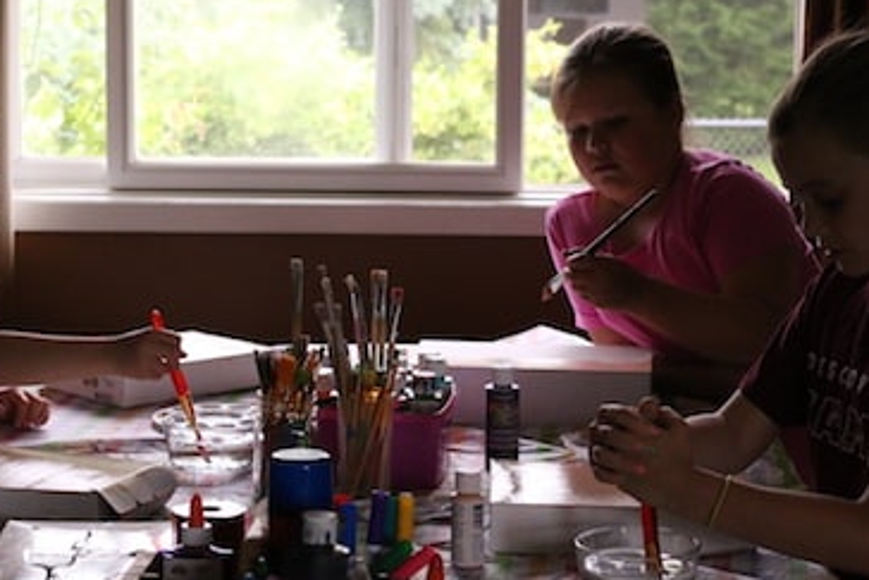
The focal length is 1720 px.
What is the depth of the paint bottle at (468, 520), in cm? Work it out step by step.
Opposite edges: (469, 469), (468, 570)
Physical size ≈ 9.9 cm
Apparent size = √((469 - 468)² + (570 - 469)²) = 101 px
Distance from the camera = focal length · physical size / apparent size = 1720 · 9.9 / 101 = 168.6 cm
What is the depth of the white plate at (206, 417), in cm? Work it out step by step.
Opposite edges: (151, 420), (258, 414)
Physical size ≈ 14.3 cm
Apparent size = √((258 - 151)² + (420 - 414)²) = 107 px
Distance from the camera = focal length · physical size / apparent size = 1720 · 14.3 / 107 = 229.9 cm
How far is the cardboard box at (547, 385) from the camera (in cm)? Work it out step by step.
Opposite edges: (447, 373), (651, 360)
Physical size ≈ 27.9 cm
Apparent size = √((651 - 447)² + (373 - 360)²) = 204 px
Distance from the camera = focal length · physical size / apparent size = 1720 · 27.9 / 204 = 235.2 cm
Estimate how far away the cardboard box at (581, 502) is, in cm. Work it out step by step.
Opposite edges: (489, 543), (741, 543)
Physical size ≈ 25.6 cm
Apparent size = 741 - 489 = 252 px
Distance from the camera = focal length · physical size / apparent size = 1720 · 25.6 / 252 = 174.7 cm
